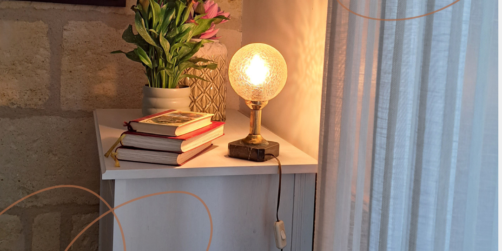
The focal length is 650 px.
Input: Not the pixel distance, the real one: how far is the white ceramic planter at (165, 99) from the beige textured vase at (214, 85)?
Output: 0.19 m
Input: Tell me which of the book with red page edge at (183, 136) and the beige textured vase at (214, 85) sits nearer to the lens.
Output: The book with red page edge
Input: What's the camera depth reading for the table lamp?
Output: 1.49 m
Input: Is the beige textured vase at (214, 85)'s width bigger than 0.06 m?
Output: Yes
Input: how long is the thing, the table lamp
Output: 0.27 m
